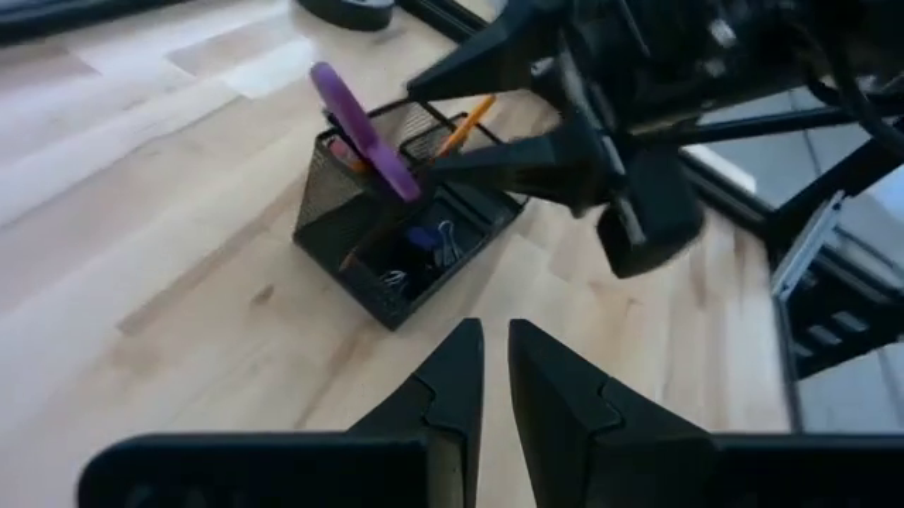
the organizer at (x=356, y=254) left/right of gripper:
Left
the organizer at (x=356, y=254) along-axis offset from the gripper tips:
20.4 cm
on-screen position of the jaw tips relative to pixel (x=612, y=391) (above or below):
Above
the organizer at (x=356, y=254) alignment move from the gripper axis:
8.0 cm to the left, then 5.1 cm down
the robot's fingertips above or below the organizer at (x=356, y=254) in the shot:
Below
